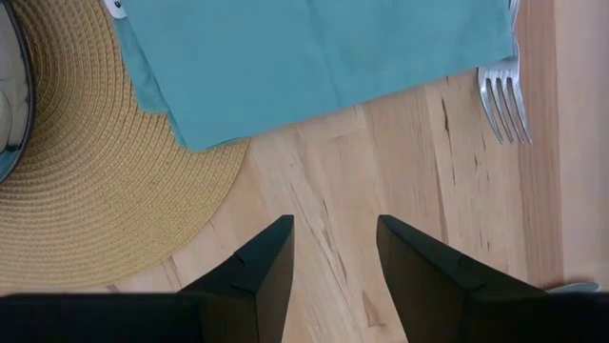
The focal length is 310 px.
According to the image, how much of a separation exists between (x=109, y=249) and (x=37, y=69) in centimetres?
13.8

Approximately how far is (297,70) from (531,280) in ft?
0.839

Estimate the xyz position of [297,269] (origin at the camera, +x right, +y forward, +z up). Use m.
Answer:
(-0.007, 0.252, -0.079)

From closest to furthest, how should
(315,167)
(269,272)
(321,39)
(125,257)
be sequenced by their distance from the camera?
(269,272) → (321,39) → (315,167) → (125,257)

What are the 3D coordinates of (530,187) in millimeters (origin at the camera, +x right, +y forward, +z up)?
(170, 231, -11)

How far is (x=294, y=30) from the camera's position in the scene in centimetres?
19.9

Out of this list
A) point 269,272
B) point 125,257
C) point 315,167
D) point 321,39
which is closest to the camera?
point 269,272

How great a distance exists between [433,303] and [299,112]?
0.540ft

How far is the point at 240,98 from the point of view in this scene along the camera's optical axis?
8.24 inches

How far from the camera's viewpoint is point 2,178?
0.201 metres

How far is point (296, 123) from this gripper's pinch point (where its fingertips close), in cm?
12.1

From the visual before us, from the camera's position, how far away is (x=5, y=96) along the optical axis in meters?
0.197

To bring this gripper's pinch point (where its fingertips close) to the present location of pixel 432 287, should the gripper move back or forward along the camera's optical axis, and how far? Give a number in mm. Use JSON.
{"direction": "back", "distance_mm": 40}

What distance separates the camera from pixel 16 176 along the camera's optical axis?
22.5 cm

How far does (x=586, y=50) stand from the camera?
7.96 inches

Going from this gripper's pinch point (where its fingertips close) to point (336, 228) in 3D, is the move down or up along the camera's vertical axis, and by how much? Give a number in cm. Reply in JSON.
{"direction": "down", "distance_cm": 2.5}

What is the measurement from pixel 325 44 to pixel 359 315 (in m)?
0.220

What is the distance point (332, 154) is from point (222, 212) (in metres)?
0.095

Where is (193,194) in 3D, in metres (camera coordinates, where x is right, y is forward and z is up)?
(-0.084, 0.230, -0.016)

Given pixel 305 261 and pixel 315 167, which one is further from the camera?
pixel 305 261

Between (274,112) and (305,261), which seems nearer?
(274,112)

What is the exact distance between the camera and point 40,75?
0.204 metres

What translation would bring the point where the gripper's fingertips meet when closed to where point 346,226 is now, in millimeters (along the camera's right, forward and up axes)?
(21, 131, -23)

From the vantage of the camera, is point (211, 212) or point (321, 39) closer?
point (321, 39)

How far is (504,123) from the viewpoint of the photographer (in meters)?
0.215

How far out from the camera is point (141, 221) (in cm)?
23.7
